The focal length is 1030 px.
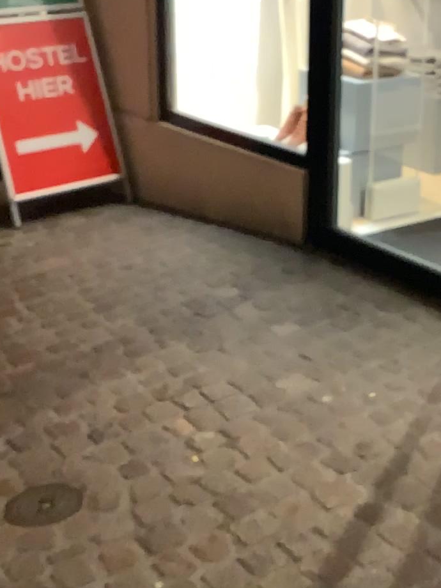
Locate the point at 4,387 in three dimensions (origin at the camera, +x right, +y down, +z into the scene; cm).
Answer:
(-66, 28, 327)

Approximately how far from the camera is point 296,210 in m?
4.25

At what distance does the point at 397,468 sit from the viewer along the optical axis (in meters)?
2.67

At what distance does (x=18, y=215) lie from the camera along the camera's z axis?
506 cm

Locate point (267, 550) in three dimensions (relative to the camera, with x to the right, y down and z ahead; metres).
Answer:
(0.11, 0.57, 2.39)

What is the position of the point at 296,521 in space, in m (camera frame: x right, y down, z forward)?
(0.18, 0.53, 2.48)

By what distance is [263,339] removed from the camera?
11.4ft

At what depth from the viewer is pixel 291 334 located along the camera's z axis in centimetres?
350

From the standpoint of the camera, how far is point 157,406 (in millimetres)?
3081

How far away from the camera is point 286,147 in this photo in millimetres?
4346

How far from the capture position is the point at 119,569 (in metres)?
2.37

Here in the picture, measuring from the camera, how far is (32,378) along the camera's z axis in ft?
10.9
